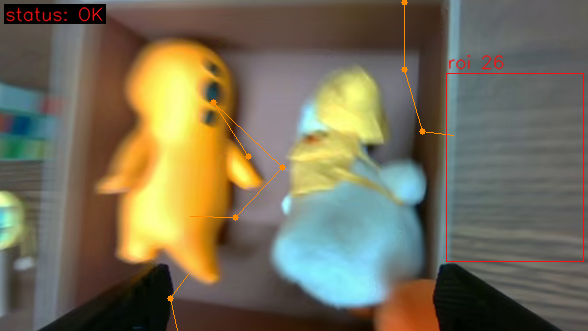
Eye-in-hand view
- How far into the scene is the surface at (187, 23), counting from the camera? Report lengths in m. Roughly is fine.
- Looks like 0.20 meters.
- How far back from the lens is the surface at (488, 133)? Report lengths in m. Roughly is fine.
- About 0.22 meters.
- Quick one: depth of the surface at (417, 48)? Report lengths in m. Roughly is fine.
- It's about 0.22 meters away.
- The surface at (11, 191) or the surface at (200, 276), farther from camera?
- The surface at (11, 191) is further.
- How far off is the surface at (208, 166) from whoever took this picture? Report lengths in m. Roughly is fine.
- Roughly 0.21 meters.
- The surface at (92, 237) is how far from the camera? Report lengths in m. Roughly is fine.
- About 0.22 meters.
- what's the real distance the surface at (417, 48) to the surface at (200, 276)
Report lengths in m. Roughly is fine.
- About 0.20 meters apart.
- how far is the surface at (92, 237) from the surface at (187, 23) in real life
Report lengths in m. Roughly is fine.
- The distance is about 0.14 meters.
